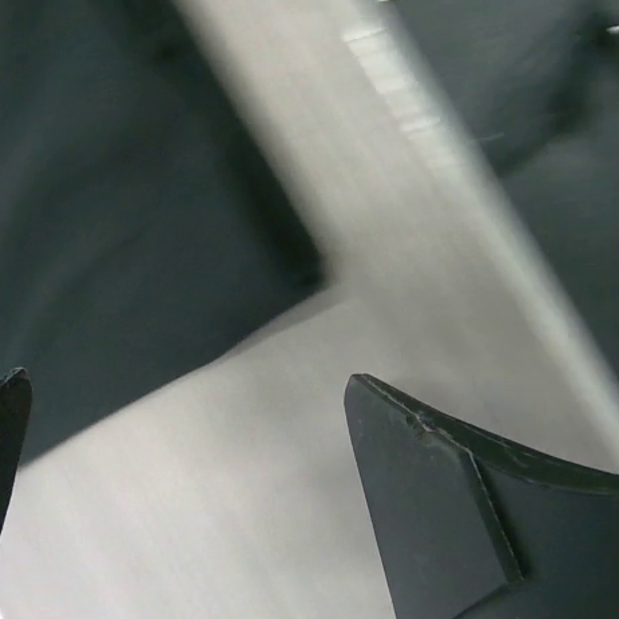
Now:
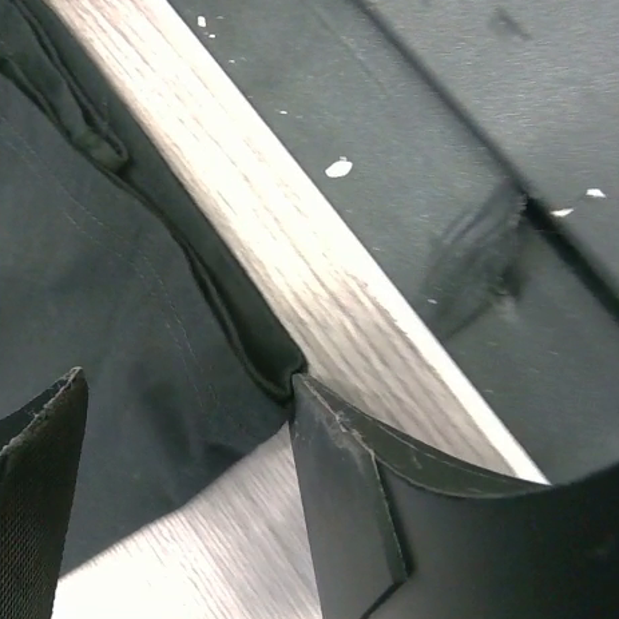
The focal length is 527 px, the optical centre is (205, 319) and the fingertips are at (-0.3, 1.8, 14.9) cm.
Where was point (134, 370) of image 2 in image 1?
[170, 244]
